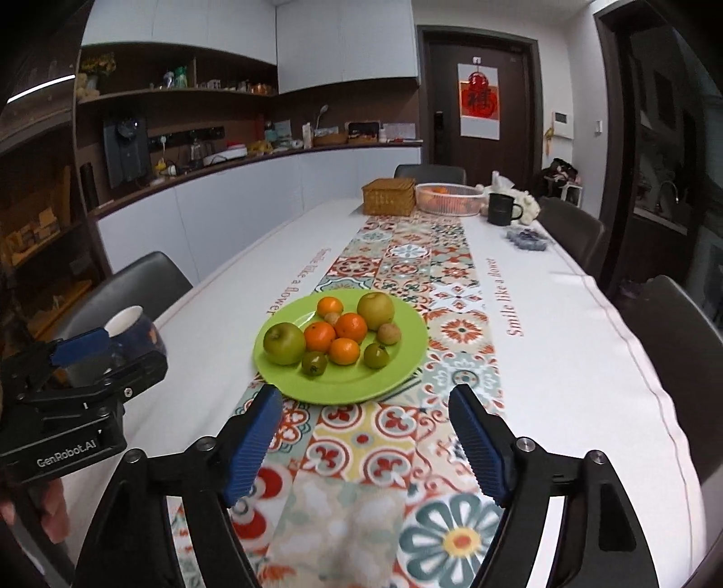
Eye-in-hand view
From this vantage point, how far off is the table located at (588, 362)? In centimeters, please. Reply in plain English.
The camera is separated from the table located at (588, 362) by 29 centimeters.

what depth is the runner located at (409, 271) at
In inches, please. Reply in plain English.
Looking through the camera, the runner located at (409, 271) is about 21 inches away.

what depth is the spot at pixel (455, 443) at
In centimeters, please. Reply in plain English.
The camera sees the spot at pixel (455, 443) at a depth of 23 centimeters.

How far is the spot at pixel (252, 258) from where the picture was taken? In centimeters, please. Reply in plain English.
Measured from the camera, the spot at pixel (252, 258) is 64 centimeters away.

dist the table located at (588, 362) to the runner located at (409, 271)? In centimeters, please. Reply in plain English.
The actual distance between the table located at (588, 362) and the runner located at (409, 271) is close to 36 centimeters.

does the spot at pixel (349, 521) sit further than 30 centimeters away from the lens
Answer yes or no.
No

